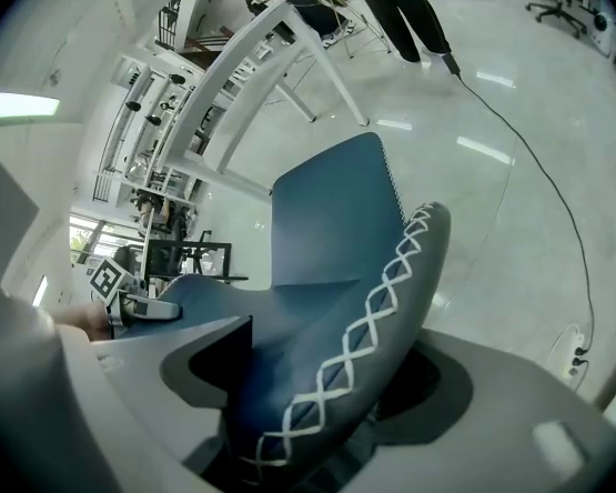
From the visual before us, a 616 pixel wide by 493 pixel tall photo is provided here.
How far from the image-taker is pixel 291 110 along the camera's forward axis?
136.2cm

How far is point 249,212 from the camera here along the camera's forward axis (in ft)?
4.836

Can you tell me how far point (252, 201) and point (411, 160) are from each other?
1.284 metres

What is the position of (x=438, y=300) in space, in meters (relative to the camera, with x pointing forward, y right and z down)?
(0.550, 0.519, 0.218)

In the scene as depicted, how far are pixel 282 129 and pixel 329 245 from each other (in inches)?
59.49

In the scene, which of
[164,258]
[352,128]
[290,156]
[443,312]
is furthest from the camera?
[164,258]

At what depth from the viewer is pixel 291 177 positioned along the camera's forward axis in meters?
0.510

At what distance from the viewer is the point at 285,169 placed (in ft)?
4.049

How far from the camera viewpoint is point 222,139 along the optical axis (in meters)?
0.634

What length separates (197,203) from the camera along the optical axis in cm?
274.1

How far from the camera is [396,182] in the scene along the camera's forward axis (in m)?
0.711

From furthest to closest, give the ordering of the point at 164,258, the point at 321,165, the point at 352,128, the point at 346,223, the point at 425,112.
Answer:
the point at 164,258
the point at 352,128
the point at 425,112
the point at 321,165
the point at 346,223

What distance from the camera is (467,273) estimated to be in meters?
0.494

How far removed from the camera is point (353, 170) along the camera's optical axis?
37.2 cm

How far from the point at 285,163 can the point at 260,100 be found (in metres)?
0.737

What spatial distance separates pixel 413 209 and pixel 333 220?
1.639 feet

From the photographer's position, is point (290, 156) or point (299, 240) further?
point (290, 156)

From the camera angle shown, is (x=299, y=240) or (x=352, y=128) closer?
(x=299, y=240)

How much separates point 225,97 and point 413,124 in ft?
10.889

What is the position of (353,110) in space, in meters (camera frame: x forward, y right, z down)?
(0.759, 0.249, -0.757)

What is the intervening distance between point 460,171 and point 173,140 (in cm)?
107.7

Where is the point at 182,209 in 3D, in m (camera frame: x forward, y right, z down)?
(2.812, -2.446, -0.709)

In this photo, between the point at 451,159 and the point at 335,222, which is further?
the point at 451,159
